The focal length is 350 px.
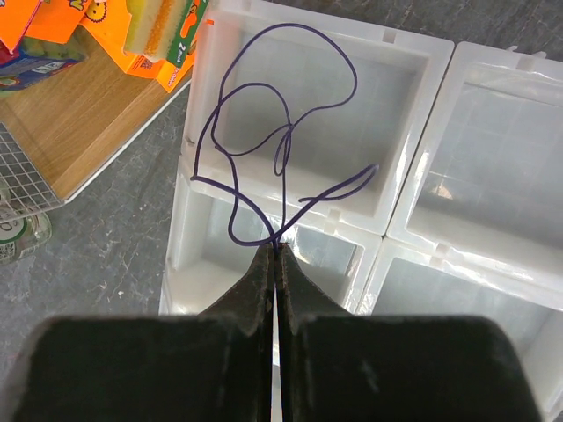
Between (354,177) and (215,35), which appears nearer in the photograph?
(215,35)

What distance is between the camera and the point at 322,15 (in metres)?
0.199

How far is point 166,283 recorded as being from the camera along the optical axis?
1.053 feet

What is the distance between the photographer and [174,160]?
1.121 feet

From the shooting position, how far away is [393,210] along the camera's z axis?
0.722ft

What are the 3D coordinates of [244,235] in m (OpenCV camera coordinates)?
(-0.034, 0.023, 0.337)

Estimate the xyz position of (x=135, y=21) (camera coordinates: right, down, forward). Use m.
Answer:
(-0.090, -0.119, 0.213)

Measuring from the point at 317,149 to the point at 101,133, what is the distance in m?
0.217

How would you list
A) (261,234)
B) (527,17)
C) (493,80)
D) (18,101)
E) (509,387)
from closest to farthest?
(509,387) → (493,80) → (527,17) → (261,234) → (18,101)

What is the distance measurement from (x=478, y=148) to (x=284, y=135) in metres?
0.154

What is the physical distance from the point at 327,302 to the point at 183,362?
0.061 m

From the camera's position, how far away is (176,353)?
0.032 m

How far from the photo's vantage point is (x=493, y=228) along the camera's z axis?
0.275 m

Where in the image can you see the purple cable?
(264, 167)

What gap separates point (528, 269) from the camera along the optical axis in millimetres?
205

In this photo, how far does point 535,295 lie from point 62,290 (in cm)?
49.4

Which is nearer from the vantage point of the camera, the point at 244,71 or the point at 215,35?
the point at 215,35

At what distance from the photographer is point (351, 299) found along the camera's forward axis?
24.4 cm
